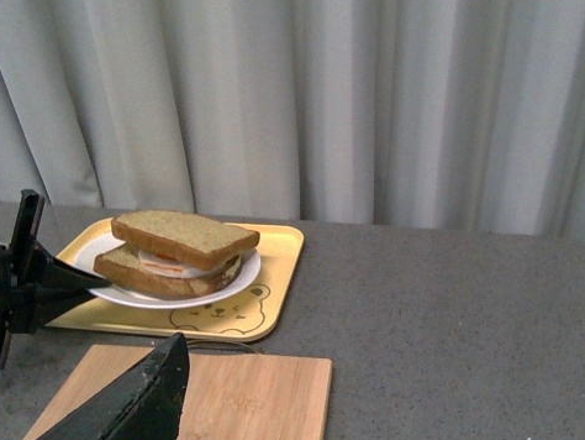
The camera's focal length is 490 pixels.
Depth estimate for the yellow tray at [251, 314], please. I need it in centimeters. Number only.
54.3

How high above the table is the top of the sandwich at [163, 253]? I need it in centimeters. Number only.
8.9

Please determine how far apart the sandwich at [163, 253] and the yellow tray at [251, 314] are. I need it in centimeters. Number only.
11.4

